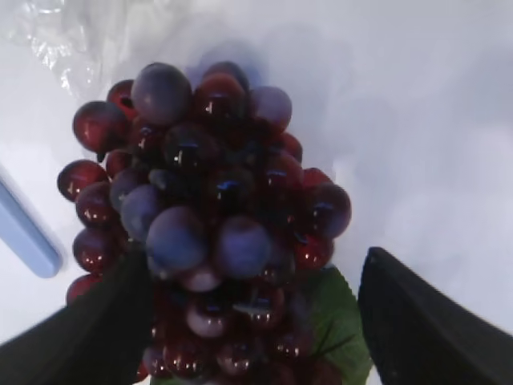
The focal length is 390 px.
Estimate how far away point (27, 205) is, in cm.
19.3
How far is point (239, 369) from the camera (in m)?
0.14
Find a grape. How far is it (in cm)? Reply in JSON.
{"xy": [161, 88], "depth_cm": 12.4}
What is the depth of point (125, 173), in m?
0.14
